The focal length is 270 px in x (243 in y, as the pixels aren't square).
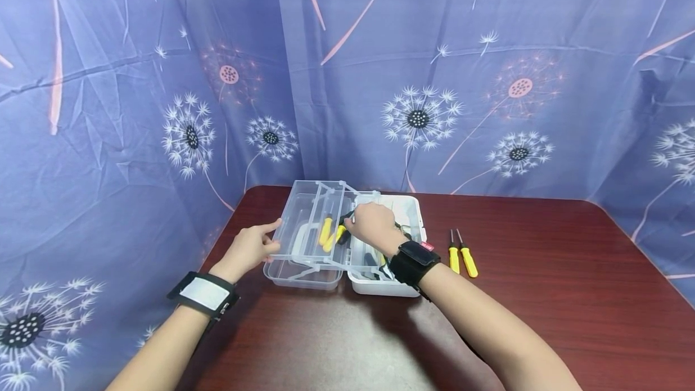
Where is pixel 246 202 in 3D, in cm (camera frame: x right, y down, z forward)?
(-28.8, 2.3, 76.0)

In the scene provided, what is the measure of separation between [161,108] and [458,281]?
0.52m

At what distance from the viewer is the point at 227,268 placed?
1.344 ft

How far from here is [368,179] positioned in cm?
76.6

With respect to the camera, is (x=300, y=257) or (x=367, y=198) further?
(x=367, y=198)

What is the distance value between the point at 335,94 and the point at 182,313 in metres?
0.51

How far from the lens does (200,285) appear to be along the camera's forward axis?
38.2 centimetres

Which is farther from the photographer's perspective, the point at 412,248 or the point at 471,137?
the point at 471,137

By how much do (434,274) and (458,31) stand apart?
1.498ft

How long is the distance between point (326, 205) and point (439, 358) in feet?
1.26

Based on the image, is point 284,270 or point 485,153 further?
point 485,153

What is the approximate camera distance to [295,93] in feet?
1.88

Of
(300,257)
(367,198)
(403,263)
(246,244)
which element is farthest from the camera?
(367,198)

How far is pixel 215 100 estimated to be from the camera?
1.895ft

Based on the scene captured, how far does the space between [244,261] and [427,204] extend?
0.54 m

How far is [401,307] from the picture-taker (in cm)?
52.5

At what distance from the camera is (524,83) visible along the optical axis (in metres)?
0.55

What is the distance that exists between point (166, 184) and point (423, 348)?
1.745 ft

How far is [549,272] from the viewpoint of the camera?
0.57 meters

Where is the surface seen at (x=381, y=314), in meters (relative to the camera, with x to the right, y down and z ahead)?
(0.064, 0.251, 0.514)

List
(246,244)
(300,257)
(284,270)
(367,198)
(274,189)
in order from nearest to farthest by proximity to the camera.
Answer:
(246,244)
(300,257)
(284,270)
(367,198)
(274,189)

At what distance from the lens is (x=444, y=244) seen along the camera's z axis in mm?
633

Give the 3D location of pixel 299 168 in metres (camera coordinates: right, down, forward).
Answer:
(-0.137, -0.085, 0.753)
